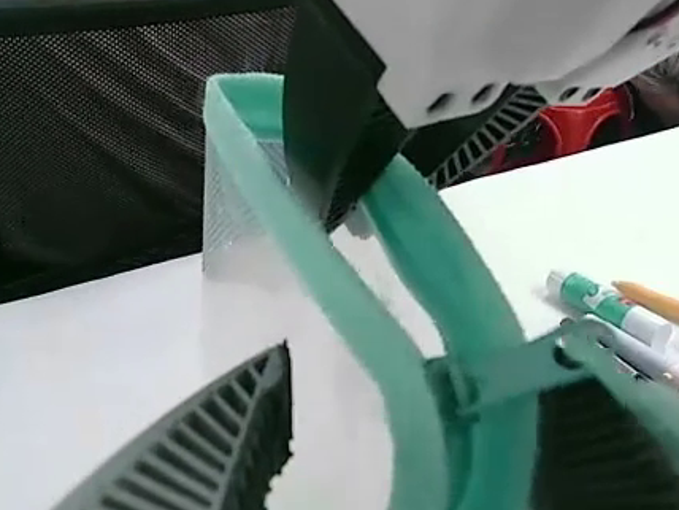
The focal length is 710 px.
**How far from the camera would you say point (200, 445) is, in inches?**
About 4.0 inches.

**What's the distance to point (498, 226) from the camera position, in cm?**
About 53.1 centimeters.

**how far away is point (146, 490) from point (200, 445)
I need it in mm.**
About 9 millimeters.

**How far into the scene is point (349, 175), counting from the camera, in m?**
About 0.156 meters.

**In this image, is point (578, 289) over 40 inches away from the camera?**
No.

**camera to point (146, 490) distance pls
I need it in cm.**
About 9.6 centimeters.

